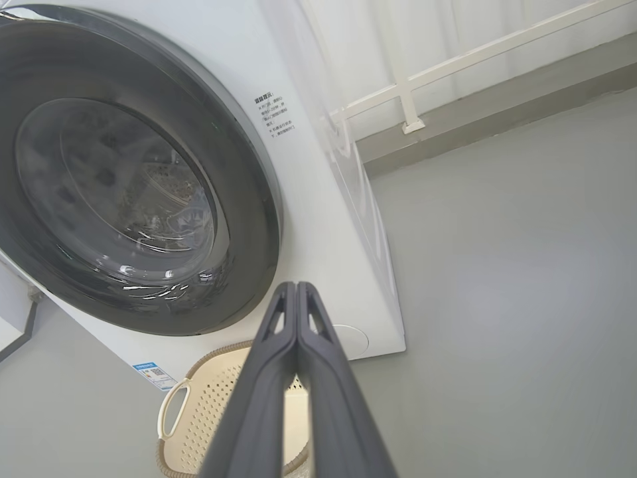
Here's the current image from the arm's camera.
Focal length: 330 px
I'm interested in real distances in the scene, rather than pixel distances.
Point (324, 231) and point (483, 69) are 116.2 cm apart.
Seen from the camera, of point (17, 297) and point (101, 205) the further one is point (17, 297).
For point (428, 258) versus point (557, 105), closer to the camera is point (428, 258).
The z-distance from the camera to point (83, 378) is 96.4 cm.
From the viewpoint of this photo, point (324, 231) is 45.2 cm away.
